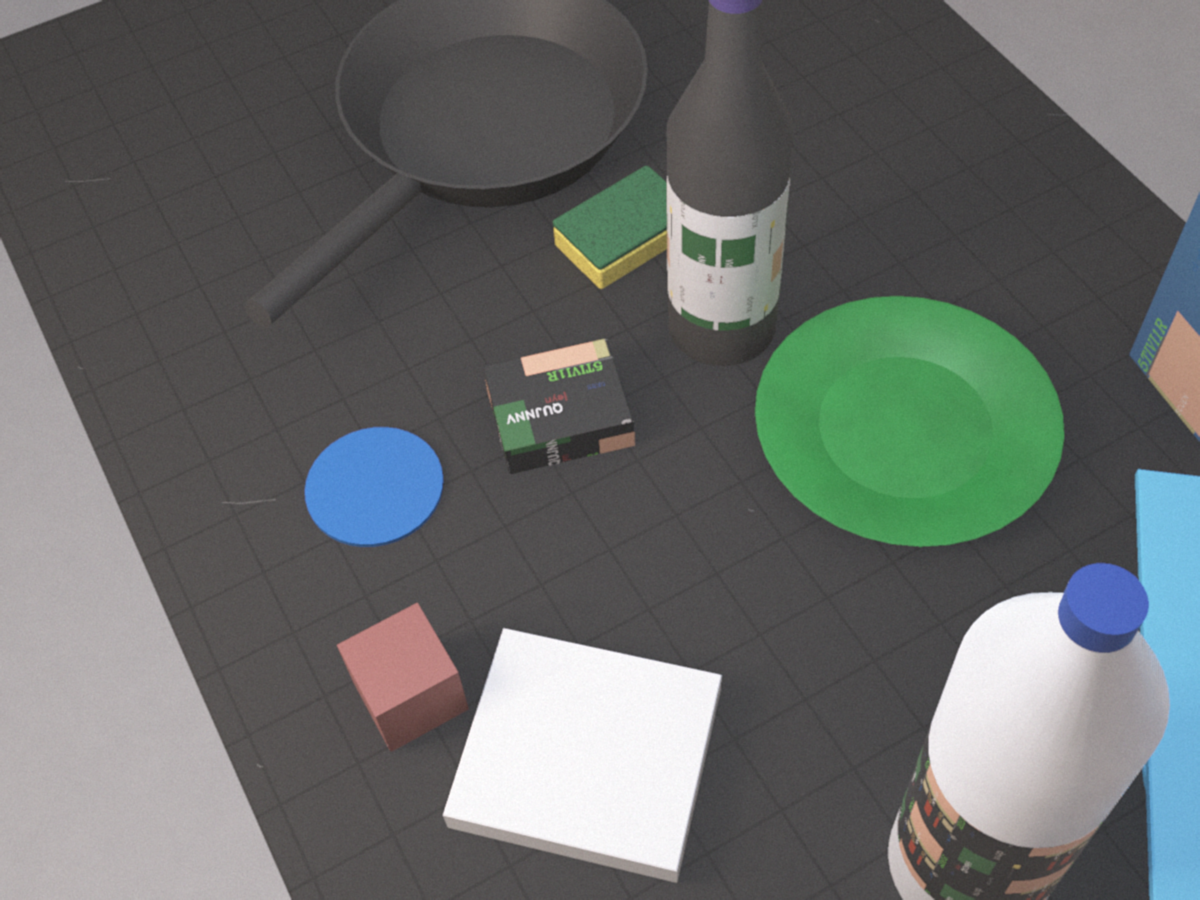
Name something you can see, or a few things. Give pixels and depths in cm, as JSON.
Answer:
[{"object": "box", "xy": [586, 754], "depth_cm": 82.0}, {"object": "cube", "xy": [404, 676], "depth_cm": 81.9}]

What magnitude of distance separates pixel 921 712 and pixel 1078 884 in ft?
0.412

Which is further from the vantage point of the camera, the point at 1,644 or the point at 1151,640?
the point at 1,644

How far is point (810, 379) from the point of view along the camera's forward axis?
3.197ft

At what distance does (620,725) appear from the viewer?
82.9cm

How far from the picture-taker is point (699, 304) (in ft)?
3.105

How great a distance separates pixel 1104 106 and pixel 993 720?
183.4 centimetres

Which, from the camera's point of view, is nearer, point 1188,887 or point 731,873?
point 1188,887

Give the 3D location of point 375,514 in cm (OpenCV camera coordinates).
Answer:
(-14.6, 4.2, 93.7)

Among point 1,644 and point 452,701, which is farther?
point 1,644

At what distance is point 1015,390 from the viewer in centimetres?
95.9

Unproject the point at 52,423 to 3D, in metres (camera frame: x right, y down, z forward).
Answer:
(-0.743, -0.036, 1.954)

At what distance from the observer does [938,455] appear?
94.2 cm

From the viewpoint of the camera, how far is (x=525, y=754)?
822 mm

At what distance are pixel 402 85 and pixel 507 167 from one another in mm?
130

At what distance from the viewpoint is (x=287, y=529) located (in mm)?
938

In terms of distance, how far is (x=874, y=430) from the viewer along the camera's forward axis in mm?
956

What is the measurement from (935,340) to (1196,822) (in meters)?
0.393
